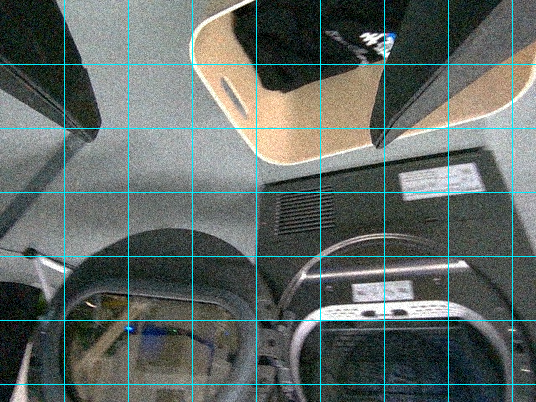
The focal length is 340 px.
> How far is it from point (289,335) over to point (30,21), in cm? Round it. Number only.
81
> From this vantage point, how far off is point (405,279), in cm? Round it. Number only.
77
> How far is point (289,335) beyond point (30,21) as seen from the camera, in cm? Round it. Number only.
71
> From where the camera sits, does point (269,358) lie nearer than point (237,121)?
no
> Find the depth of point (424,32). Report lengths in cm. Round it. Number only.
7
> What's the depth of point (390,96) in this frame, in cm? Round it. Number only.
9
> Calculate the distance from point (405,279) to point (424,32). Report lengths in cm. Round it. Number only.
79
